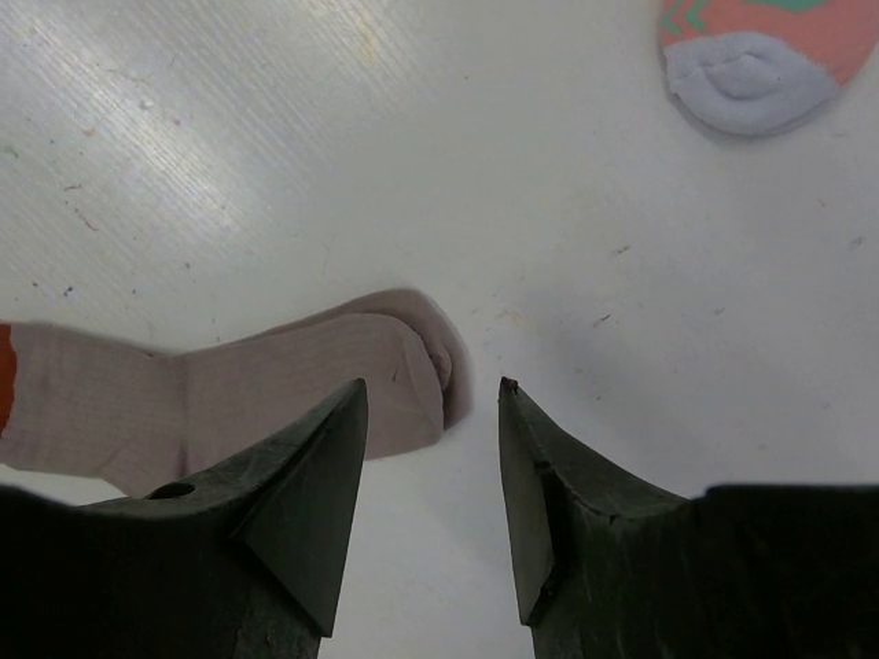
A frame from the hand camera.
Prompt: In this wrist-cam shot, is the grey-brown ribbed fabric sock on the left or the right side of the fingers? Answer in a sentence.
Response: The lateral correction needed for the grey-brown ribbed fabric sock is to the left.

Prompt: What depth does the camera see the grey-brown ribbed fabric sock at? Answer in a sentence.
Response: Looking through the camera, the grey-brown ribbed fabric sock is about 27.7 centimetres away.

